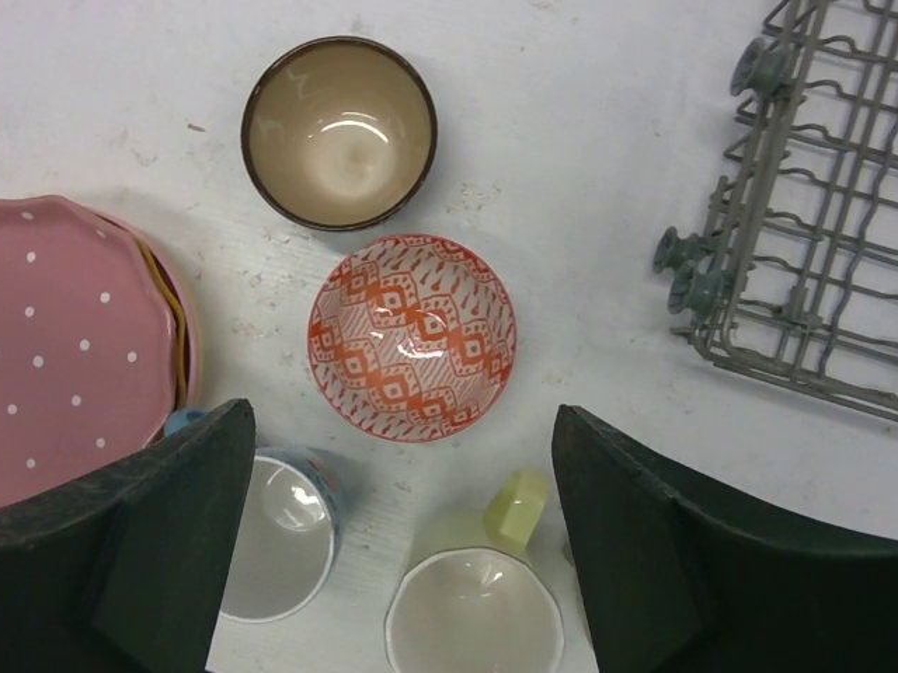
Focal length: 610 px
the depth at the pale-yellow mug in millimetres?
313

Which side would I find the pink plate at (x=18, y=384) on relative to my fingers, left or right?
left

Forward gap along the gripper's axis between gripper tips and the pink plate at (x=18, y=384) in millimetres?
128

left or right for the pale-yellow mug
right

